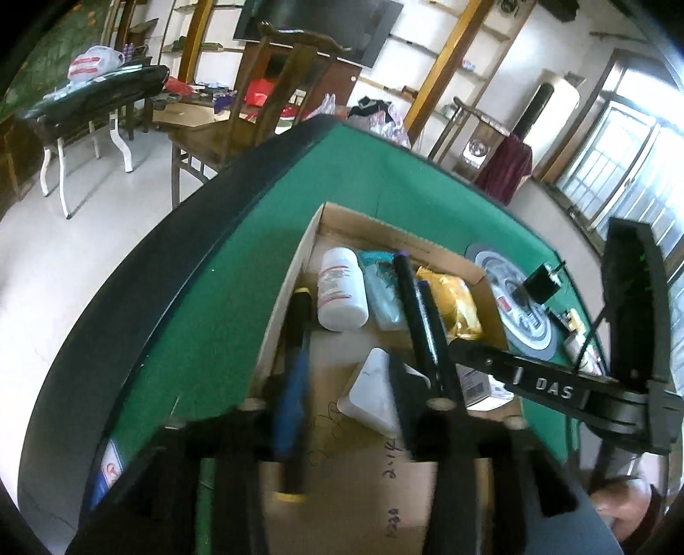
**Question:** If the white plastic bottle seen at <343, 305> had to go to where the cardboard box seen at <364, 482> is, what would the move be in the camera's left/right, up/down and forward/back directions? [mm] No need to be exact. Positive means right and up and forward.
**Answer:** 12, -102, -39

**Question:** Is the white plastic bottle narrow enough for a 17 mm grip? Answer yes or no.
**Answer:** No

